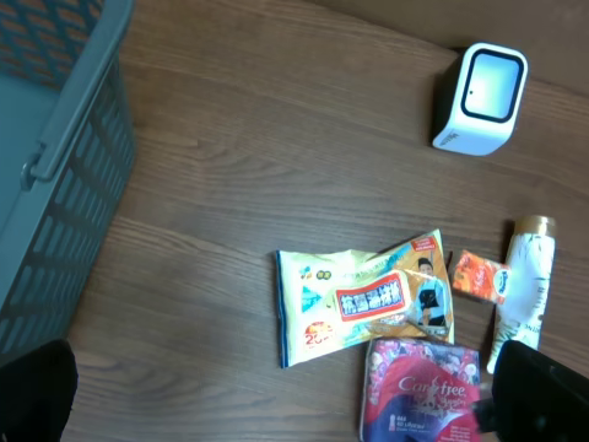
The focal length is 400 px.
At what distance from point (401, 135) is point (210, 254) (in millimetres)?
312

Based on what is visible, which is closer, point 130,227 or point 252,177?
point 130,227

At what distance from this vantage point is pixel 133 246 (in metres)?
0.47

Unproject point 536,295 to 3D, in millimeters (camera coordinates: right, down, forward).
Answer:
(301, 92, 504)

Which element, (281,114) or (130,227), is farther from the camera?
(281,114)

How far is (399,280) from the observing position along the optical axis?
18.88 inches

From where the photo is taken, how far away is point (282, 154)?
20.92 inches

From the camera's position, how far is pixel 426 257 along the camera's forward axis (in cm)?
48.7

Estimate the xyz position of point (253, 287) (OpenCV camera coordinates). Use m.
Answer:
(-0.051, 0.083, 0.493)

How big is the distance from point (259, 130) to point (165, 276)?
0.22 meters

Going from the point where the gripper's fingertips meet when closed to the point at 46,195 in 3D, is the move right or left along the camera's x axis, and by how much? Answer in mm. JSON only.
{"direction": "left", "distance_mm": 130}

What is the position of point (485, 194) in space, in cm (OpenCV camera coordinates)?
(27.0, -3.7, 57.5)

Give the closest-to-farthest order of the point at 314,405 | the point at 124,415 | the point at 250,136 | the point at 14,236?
1. the point at 14,236
2. the point at 124,415
3. the point at 314,405
4. the point at 250,136

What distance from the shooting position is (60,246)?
0.30 metres

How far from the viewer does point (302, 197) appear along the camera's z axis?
20.68 inches

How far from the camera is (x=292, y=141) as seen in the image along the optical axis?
53.7cm

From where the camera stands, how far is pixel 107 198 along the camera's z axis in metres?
0.40

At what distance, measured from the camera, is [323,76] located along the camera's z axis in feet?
1.85

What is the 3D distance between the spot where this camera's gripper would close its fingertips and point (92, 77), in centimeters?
19.4

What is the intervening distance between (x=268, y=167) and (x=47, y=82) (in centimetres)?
28.0

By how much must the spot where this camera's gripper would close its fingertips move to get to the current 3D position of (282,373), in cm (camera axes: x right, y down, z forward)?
(-1.0, 15.1, 38.6)

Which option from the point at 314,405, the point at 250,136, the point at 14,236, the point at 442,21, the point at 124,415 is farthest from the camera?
the point at 442,21

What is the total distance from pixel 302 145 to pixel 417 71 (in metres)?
0.21

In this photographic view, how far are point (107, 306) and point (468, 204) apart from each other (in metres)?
0.49

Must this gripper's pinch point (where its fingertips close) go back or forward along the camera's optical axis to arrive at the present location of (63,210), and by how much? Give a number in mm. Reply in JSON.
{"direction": "forward", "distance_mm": 186}

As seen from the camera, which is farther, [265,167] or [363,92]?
[363,92]

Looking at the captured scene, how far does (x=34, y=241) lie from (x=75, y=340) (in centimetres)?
28.8
